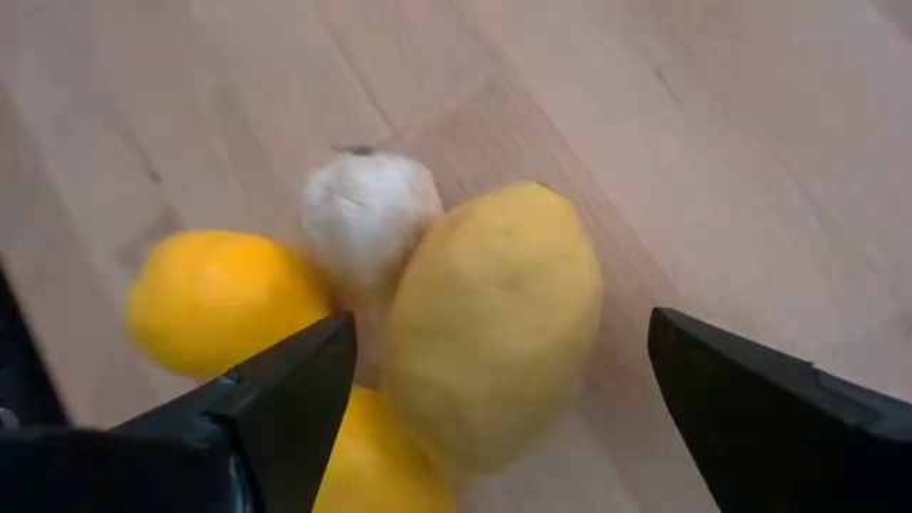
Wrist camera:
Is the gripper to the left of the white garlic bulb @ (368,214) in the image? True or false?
false

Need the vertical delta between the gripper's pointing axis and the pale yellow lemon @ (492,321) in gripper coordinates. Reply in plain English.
Moving 0.4 cm up aligns it.

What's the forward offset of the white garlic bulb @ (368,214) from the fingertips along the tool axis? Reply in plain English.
Approx. 2.7 cm.

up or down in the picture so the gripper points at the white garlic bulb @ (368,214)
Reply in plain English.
Move the hand up.

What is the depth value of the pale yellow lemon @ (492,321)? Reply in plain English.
I'd say 10.7 cm.

